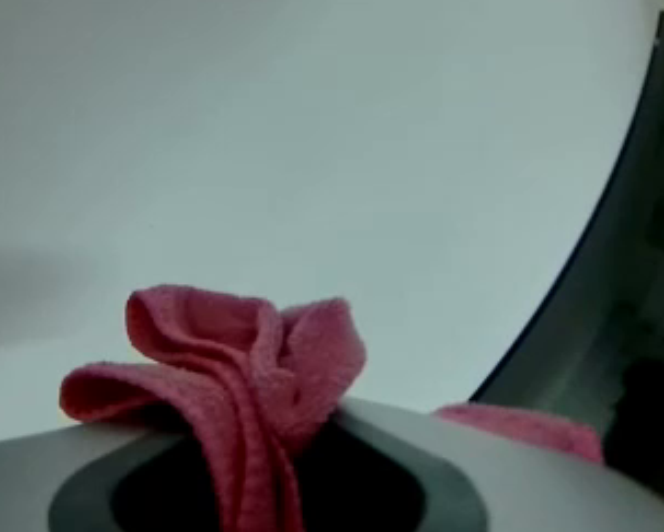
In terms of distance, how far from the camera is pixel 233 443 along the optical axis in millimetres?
81

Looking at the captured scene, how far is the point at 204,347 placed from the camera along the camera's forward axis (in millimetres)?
98

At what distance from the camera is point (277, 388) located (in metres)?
0.09

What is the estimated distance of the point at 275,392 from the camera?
3.49 inches

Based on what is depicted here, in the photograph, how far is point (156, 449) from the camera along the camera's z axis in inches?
2.57

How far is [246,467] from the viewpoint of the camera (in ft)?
0.27

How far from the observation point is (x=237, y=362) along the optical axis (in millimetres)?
94

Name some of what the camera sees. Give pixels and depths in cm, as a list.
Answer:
- cloth [235, 390]: 8.7 cm

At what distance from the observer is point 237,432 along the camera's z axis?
82mm
